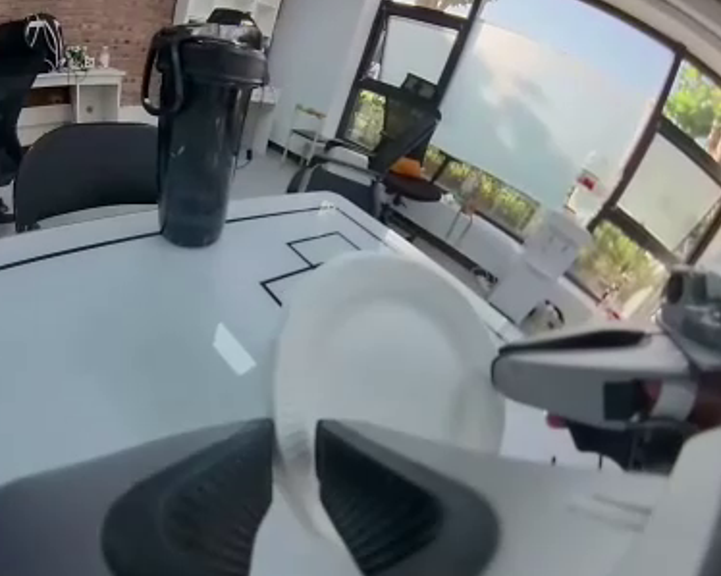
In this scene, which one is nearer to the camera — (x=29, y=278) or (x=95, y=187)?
(x=29, y=278)

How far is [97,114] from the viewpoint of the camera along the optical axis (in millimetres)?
1577

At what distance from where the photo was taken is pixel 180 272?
0.747 ft

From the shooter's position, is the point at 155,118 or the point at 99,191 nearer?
the point at 99,191

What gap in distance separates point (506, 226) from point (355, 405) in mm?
2913

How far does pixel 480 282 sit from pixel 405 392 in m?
2.688

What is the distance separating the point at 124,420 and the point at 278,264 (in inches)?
8.09

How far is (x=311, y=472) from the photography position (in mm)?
100

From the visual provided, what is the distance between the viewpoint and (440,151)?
2.608 m

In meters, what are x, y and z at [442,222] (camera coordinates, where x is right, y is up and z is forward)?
(0.734, 0.570, 2.577)

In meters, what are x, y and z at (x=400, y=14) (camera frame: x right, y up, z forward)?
(0.536, 2.640, 2.240)

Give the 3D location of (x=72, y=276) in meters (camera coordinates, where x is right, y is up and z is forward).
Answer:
(-0.236, 0.008, 0.167)

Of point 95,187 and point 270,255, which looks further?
point 95,187

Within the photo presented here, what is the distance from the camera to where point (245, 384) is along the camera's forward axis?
18.4 centimetres

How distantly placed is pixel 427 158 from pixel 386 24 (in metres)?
1.474

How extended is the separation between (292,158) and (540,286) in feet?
8.784

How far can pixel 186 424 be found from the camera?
0.475 feet

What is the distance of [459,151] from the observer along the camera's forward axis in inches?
99.96

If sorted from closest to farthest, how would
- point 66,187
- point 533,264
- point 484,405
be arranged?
point 484,405 → point 66,187 → point 533,264

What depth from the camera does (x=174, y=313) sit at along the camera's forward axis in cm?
19.6

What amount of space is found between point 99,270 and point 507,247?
268.3 cm

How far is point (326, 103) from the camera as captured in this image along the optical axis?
2.600 meters

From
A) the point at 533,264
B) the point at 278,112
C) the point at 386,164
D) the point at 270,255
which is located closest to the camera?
the point at 270,255
